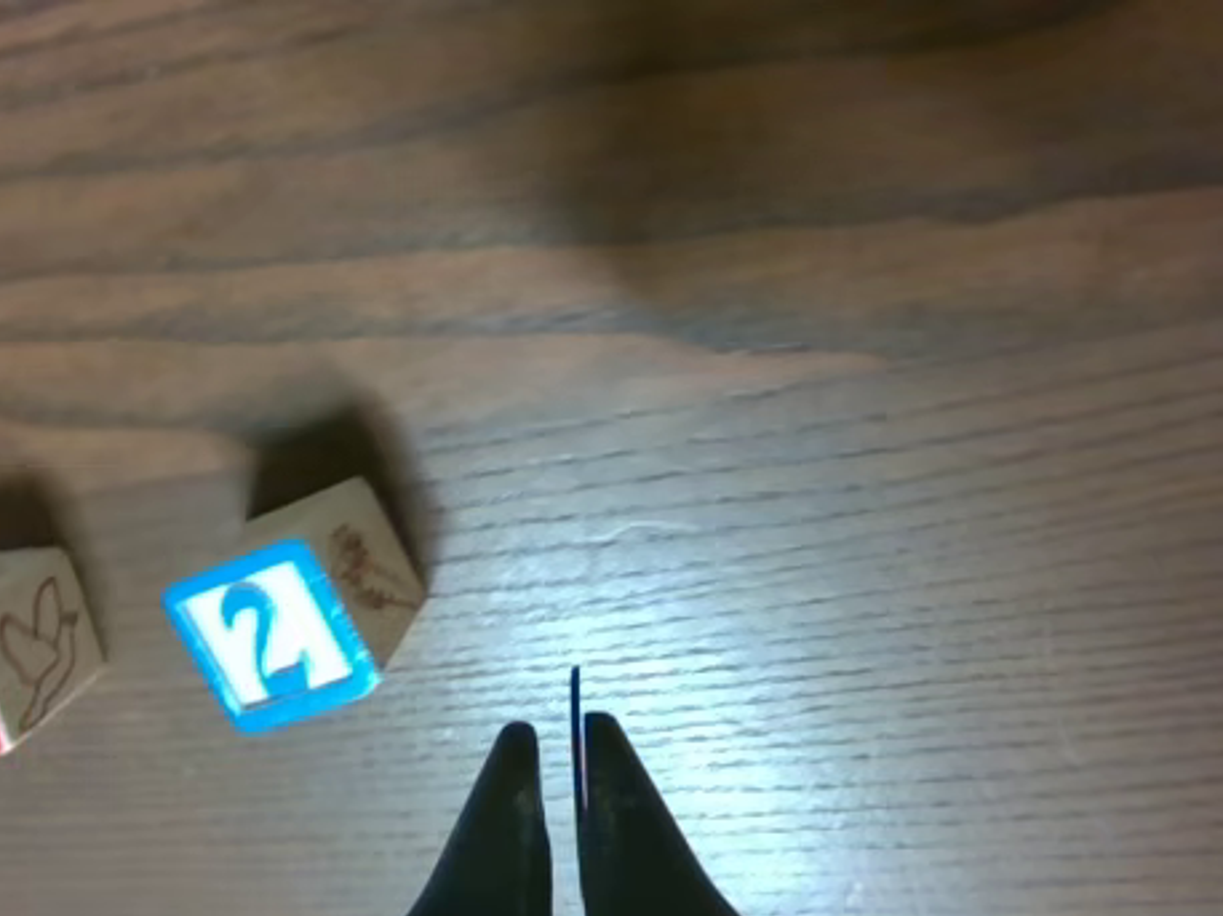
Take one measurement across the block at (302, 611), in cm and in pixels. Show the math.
Physical span ≈ 4.0 cm
Edge pixels: (199, 663), (407, 559)
Span in the image = √((407 − 199)² + (663 − 559)²) = 233 px
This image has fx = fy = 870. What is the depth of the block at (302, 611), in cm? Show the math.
Depth = focal length × physical span / span in the image = 870 × 4.0 / 233 = 14.9 cm
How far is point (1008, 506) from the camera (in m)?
0.146
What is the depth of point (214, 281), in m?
0.157
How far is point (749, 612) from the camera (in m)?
0.160
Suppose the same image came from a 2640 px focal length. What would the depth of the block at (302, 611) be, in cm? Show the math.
Depth = focal length × physical span / span in the image = 2640 × 4.0 / 233 = 45.3 cm
